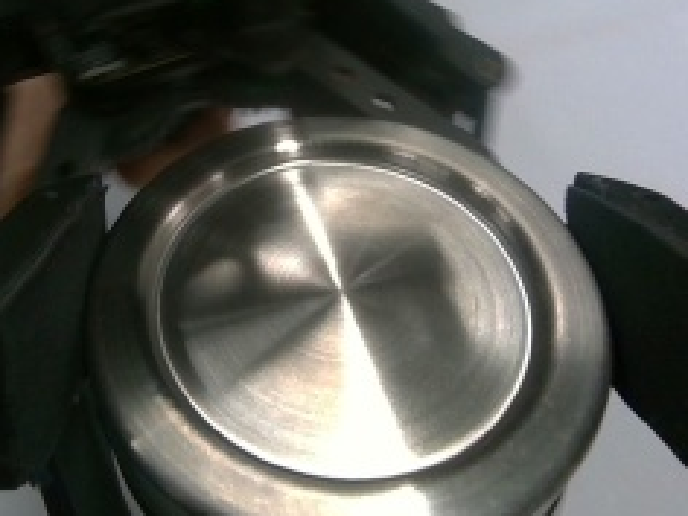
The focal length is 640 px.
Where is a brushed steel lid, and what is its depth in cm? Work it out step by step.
Pixel: (345, 330)
Edge pixels: (91, 322), (602, 322)
Span in pixels = 602 − 91 = 511 px
Real span ≈ 6.2 cm
Distance = focal length × real span ÷ span in pixels = 640 × 6.2 ÷ 511 = 7.8 cm
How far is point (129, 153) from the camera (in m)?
0.125
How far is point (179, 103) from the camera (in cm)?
12.7
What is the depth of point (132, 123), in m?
0.126
